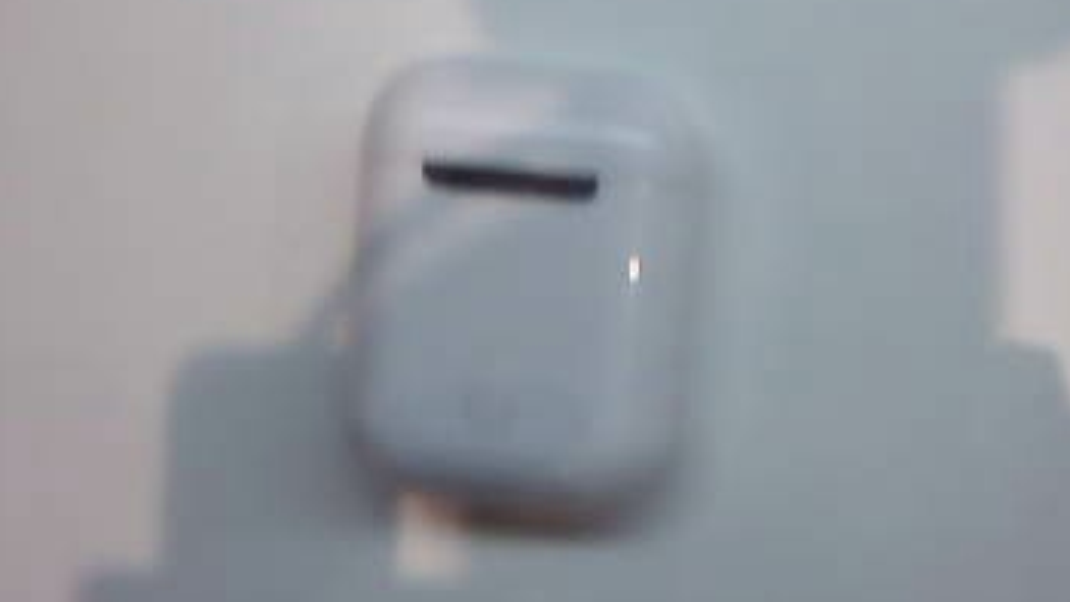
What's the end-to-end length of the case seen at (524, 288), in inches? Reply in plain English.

Roughly 2.6 in.

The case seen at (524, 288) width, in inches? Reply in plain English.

Best guess: 1.8 in.

